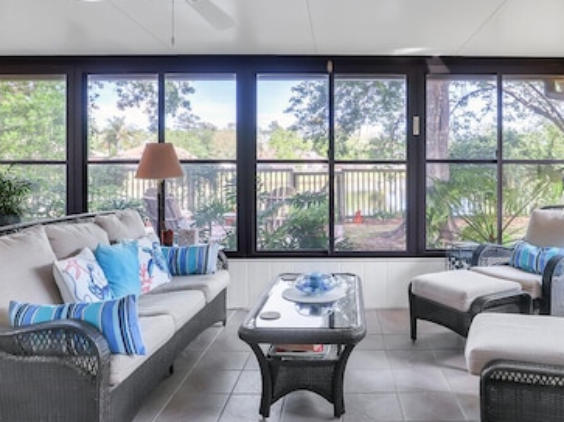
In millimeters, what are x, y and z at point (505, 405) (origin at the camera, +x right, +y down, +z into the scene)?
(1035, 894, 1965)

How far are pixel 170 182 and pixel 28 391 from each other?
2.69 metres

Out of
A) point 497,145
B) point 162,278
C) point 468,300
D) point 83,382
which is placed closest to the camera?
point 83,382

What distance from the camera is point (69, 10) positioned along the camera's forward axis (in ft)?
10.7

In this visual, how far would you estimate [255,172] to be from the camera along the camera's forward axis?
452 cm

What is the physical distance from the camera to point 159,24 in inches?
138

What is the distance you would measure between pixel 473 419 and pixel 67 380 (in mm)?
2012

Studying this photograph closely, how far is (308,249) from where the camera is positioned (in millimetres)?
4545

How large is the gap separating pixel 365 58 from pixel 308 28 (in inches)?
39.4

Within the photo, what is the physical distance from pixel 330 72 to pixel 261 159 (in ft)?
3.66

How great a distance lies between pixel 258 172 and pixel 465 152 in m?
2.12

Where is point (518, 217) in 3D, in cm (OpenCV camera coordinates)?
(242, 7, 420)

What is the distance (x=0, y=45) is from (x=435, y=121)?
4131mm

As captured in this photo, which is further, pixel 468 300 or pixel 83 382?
pixel 468 300

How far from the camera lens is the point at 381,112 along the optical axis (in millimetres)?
4327

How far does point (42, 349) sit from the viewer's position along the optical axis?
2219mm

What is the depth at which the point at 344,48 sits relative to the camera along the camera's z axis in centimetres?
401

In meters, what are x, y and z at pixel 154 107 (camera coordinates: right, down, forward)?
(-1.25, -1.07, 4.64)

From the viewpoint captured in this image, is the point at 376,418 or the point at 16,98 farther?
the point at 16,98

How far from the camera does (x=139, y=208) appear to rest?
4.67 m

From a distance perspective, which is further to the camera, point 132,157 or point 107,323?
point 132,157

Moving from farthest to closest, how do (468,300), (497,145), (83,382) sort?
(497,145)
(468,300)
(83,382)

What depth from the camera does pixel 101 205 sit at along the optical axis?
15.7ft
